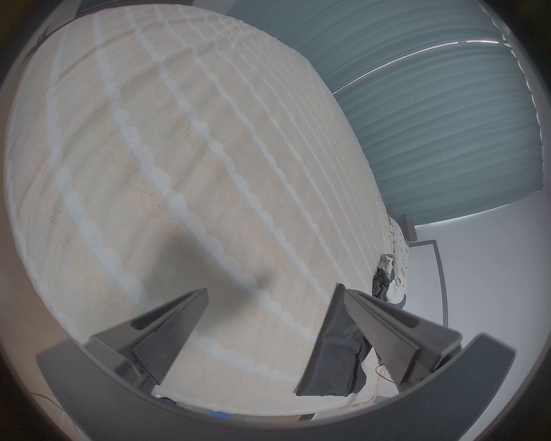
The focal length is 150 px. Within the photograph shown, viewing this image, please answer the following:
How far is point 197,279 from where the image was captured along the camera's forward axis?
12.2 cm

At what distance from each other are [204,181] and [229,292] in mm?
118

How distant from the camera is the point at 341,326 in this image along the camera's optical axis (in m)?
0.26

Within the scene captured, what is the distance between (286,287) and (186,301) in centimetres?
14.7

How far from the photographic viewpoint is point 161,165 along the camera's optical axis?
11.6 centimetres

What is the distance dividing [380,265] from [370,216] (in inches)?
9.58

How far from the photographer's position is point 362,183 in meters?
0.65

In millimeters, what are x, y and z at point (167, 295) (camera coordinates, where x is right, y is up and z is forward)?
(-90, -64, 101)

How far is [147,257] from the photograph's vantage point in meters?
0.10

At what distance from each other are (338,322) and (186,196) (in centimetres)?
33.9

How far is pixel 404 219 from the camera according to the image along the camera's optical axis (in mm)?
1436

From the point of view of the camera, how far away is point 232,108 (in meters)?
0.19

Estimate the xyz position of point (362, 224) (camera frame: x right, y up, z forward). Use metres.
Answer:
(0.323, -0.017, 0.500)

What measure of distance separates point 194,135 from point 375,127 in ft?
5.18

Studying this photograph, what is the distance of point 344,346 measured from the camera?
0.829 ft

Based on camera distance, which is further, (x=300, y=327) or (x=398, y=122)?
(x=398, y=122)

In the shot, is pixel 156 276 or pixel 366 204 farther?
pixel 366 204

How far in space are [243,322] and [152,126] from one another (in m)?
0.23

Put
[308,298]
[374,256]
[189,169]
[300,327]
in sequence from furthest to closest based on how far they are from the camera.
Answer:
[374,256] → [308,298] → [300,327] → [189,169]

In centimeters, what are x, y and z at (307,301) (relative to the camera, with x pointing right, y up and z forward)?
(5.2, -13.0, 21.7)

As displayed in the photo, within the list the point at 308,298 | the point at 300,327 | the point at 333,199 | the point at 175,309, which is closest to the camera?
the point at 175,309

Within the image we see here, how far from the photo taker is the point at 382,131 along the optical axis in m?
1.06

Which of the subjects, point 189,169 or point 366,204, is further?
point 366,204
